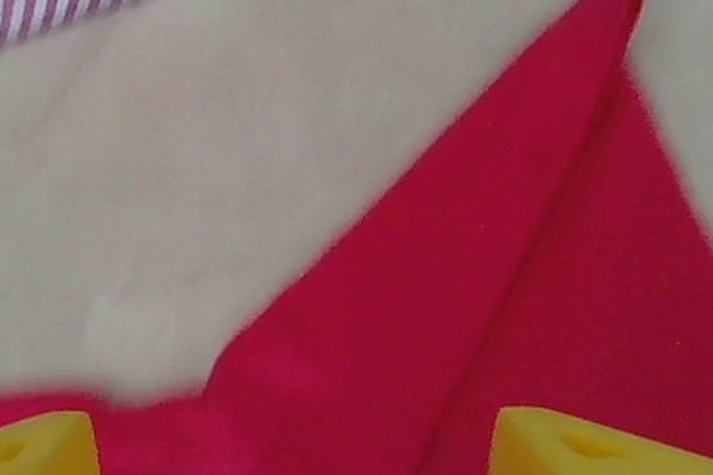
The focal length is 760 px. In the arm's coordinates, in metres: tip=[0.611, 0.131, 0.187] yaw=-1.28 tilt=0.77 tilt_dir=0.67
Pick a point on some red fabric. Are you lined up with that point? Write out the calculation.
Red fabric: pixel (539, 268)
Where the gripper would land if lowered vertically: (463, 387)
Offset right in the image ≈ 0.027 m
Offset up in the image ≈ 0.037 m
Image right, in the arm's axes = (cos(yaw), sin(yaw)) = (cos(-1.28), sin(-1.28)) = (0.287, -0.958)
Image up, in the arm's axes = (-sin(yaw), cos(yaw)) = (0.958, 0.287)
Move = offset right × image right + offset up × image up = 0.027 × (0.287, -0.958) + 0.037 × (0.958, 0.287) = (0.043, -0.015) m
Goal = tip + move = (0.611, 0.131) + (0.043, -0.015) = (0.654, 0.116) m
Length of the move = √(0.043² + (-0.015)²) = 0.046 m
Lined up (within 0.02 m)? 0.046 ≥ 0.02, so no
